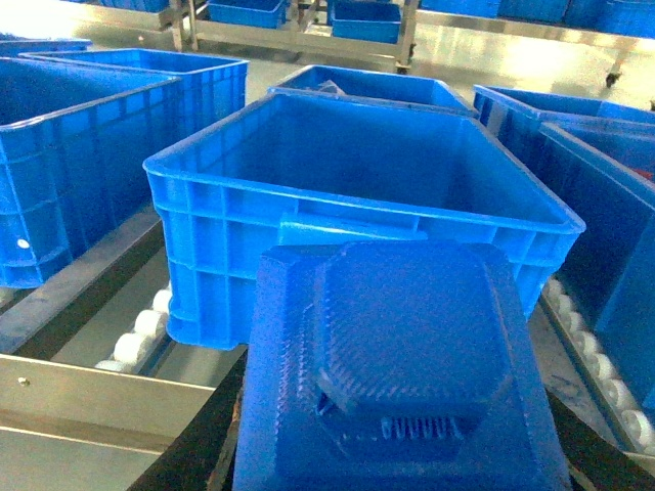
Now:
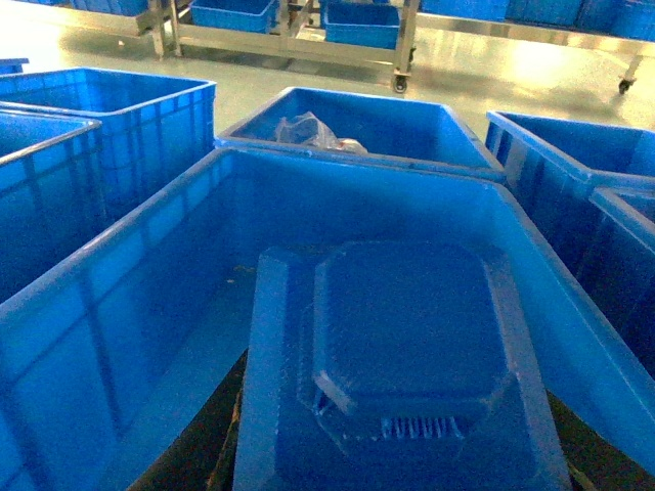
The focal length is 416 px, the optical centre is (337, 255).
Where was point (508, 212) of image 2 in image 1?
[475, 129]
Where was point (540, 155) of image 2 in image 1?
[508, 108]
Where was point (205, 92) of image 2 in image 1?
[240, 68]
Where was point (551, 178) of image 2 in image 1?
[516, 123]
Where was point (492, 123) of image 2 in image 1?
[477, 93]
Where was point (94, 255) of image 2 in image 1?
[224, 124]
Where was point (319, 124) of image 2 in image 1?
[338, 89]
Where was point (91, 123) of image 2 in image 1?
[174, 77]
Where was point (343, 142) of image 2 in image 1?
hidden
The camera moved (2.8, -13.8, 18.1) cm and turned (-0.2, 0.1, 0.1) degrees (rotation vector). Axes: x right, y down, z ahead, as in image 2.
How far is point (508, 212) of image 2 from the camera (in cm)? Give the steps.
Same point in image 1: (475, 129)
Lens distortion: small
Without the rotation = (475, 129) rotated by (0.2, -0.1, -0.1) degrees = (474, 127)
Parallax in y = 127 − 212 = -85 px
Pixels from centre = 127 − 255 = -128 px
Depth = (focal length × move down − pixels from centre × move ahead) / parallax = (416 × (-13.8) − (-128) × 18.1) / (-85) = (-5740.8 − (-2316.8)) / (-85) = -3424 / (-85) = 40.3 cm
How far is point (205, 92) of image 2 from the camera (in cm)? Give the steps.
Same point in image 1: (240, 68)
Lens distortion: small
Without the rotation = (240, 68) rotated by (0.2, -0.1, -0.1) degrees = (239, 66)
Parallax in x = 239 − 205 = 34 px
Pixels from centre = 239 − 337 = -98 px
Depth = (focal length × move right − pixels from centre × move ahead) / parallax = (416 × 2.8 − (-98) × 18.1) / 34 = (1164.8 − (-1773.8)) / 34 = 2938.6 / 34 = 86.4 cm
